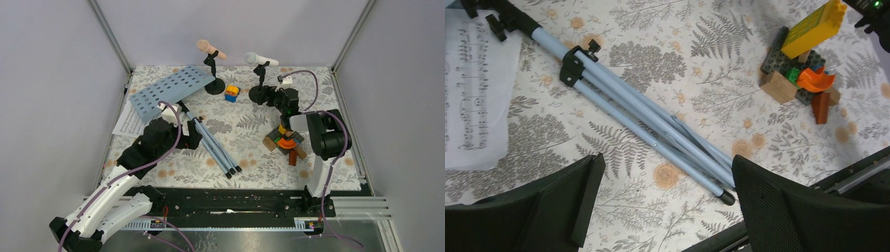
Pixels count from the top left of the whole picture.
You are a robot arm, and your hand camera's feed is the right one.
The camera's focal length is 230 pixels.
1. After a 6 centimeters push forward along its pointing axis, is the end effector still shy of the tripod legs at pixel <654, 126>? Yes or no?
Yes
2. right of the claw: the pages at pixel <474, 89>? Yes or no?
No
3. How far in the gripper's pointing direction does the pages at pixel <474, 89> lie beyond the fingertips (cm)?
Approximately 14.5 centimeters
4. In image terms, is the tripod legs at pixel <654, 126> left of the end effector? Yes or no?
Yes
